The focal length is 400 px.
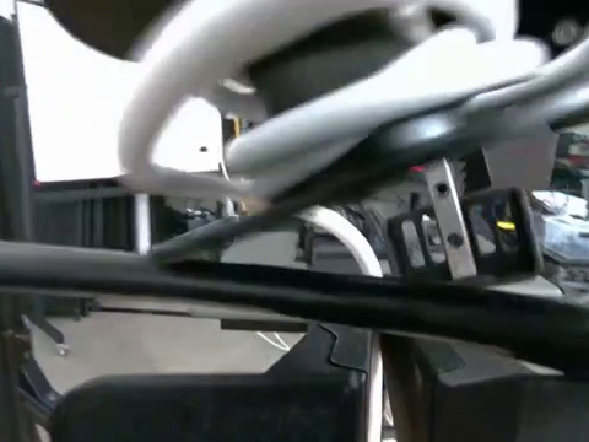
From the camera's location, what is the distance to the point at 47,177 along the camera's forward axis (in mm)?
2227

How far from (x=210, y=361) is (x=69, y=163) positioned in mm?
1325

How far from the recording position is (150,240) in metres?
3.185

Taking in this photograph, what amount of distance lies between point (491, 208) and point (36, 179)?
247.4 cm

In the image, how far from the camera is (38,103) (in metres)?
2.120

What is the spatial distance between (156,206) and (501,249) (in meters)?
3.244

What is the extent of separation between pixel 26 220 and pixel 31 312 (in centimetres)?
56.6

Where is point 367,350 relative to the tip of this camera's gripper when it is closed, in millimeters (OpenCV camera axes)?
(-10, 3, -42)

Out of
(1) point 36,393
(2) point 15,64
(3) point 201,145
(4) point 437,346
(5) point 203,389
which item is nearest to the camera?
(5) point 203,389

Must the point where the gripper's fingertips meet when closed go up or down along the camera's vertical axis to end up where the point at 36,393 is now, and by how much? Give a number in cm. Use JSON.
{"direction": "down", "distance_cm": 16.2}

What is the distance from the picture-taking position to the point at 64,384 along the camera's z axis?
1.954 metres

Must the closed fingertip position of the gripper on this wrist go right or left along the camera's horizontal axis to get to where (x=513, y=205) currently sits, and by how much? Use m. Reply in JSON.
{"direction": "right", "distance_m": 0.074}

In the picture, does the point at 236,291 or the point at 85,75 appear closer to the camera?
the point at 236,291

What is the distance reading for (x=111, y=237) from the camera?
2.727m

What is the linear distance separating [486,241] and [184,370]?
2.155 metres

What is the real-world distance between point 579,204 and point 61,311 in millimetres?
3099

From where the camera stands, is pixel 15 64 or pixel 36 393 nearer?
pixel 36 393

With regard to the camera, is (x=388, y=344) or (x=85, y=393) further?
(x=388, y=344)

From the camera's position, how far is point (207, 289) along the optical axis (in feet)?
0.240

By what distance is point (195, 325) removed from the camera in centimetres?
251.7

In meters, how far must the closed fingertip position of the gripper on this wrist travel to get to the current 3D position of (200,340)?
2.418

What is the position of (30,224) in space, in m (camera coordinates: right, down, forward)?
(-1.381, 0.017, 2.225)

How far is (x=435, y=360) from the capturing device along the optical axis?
0.060m

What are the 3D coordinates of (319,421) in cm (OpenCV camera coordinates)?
(0.2, 1.8, 3.5)

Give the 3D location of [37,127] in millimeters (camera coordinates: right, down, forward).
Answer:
(-1294, -476, 2142)

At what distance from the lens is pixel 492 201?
0.165 metres

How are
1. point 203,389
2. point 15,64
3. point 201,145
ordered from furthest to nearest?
point 201,145 → point 15,64 → point 203,389
